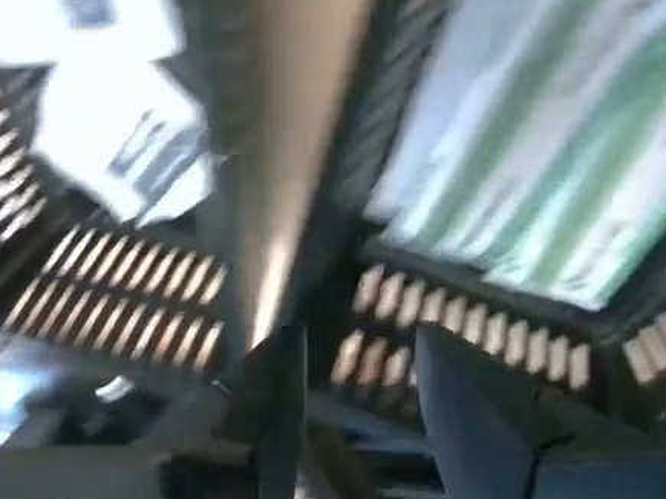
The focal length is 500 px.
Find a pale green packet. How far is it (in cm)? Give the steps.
Pixel: (493, 107)
Opposite edges: (469, 94), (517, 125)
Span in the image = √((517 - 469)² + (125 - 94)²) = 57 px
True span ≈ 1.3 cm
Distance = focal length × true span / span in the image = 500 × 1.3 / 57 = 11.4 cm
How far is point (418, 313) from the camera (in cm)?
15.8
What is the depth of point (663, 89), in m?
0.10
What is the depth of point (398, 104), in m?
0.12
